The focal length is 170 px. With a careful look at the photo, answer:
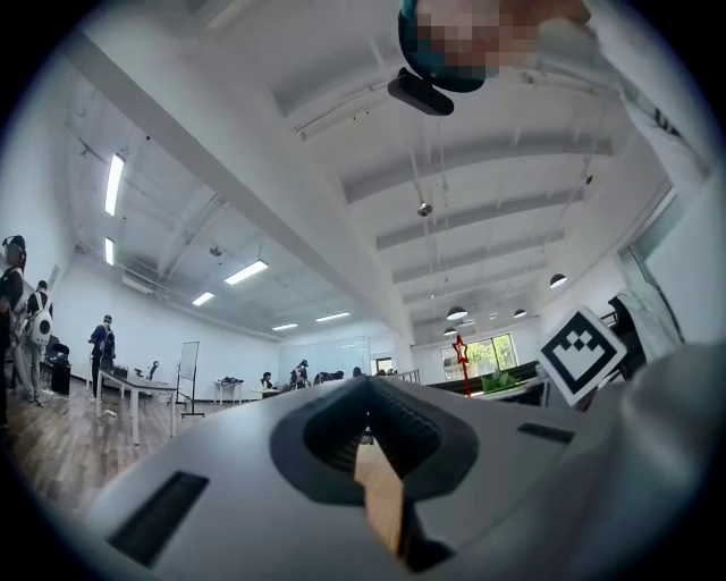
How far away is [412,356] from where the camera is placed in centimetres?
656.3

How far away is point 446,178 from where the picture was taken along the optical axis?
240.5 cm

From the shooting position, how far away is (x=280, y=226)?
1174 mm

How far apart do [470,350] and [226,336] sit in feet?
29.71

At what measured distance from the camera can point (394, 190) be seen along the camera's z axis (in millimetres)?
2390

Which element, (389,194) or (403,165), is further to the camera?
(389,194)

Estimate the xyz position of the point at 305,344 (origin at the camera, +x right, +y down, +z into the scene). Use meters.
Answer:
(-2.292, 2.152, 6.410)

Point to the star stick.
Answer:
(462, 354)

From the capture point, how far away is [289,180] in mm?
1275

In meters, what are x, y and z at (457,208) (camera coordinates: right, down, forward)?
(1.903, -1.663, 3.022)

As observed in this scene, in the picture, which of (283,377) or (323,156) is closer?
(323,156)

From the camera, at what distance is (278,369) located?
20.143 feet

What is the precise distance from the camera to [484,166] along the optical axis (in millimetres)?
1931

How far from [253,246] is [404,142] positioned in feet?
11.07

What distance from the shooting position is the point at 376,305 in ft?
9.74

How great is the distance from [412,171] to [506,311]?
7036 millimetres

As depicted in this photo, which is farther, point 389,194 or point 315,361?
point 315,361

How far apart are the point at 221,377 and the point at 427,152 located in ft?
25.31
